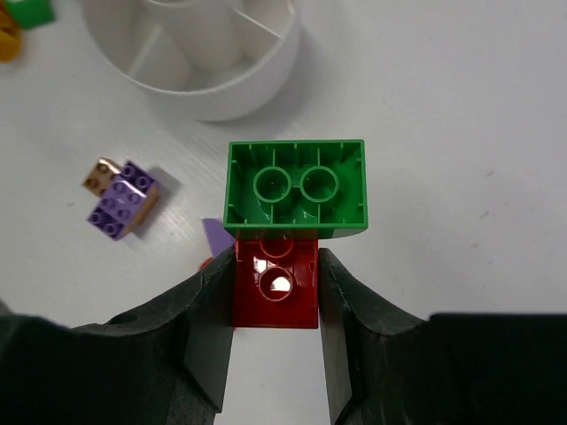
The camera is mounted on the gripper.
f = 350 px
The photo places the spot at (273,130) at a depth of 12.5 inches.
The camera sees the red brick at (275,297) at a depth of 5.0 inches.
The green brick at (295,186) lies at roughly 4.7 inches from the camera.
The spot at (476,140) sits 12.2 inches from the camera.
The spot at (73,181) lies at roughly 12.7 inches from the camera.
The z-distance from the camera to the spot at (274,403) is 12.3 inches.
